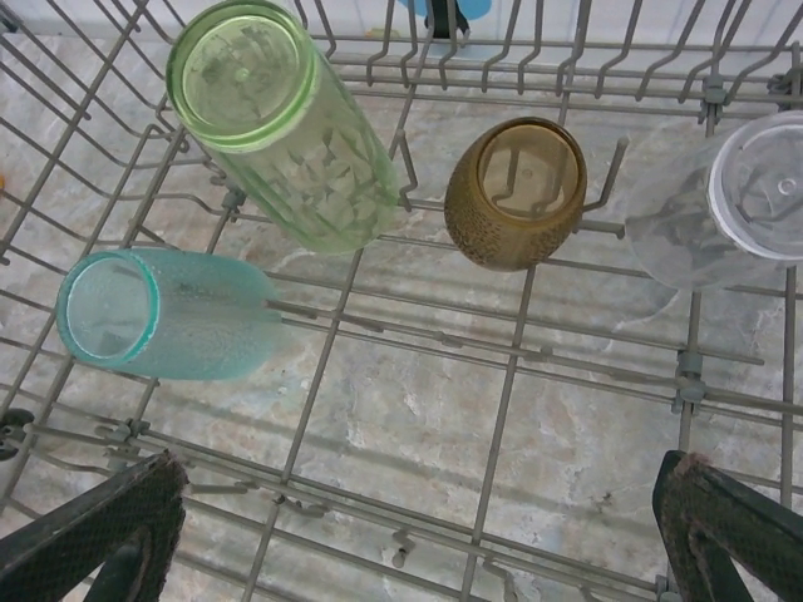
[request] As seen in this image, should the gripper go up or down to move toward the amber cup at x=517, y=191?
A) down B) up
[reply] B)
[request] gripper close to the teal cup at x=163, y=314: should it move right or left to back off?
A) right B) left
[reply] A)
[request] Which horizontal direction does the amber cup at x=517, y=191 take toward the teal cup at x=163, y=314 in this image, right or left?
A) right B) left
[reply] B)
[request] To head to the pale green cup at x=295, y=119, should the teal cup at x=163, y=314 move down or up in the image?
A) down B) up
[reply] B)
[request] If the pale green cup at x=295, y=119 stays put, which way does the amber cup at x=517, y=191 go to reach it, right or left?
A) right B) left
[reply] B)
